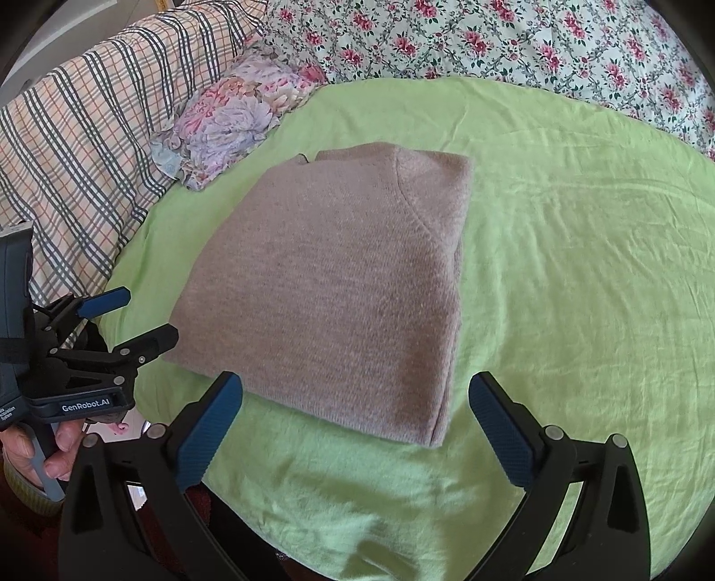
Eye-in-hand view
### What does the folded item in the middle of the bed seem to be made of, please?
Soft knitted fabric

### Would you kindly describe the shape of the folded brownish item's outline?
It is roughly four-sided, narrower at the top and wider at the bottom.

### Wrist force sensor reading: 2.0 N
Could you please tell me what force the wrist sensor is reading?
The wrist force sensor is reading 2.0 N.

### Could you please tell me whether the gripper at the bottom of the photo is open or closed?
The gripper is open.

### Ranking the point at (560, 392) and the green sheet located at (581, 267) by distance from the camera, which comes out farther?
The more distant is the green sheet located at (581, 267).

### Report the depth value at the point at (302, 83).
Roughly 52.4 centimetres from the viewpoint.

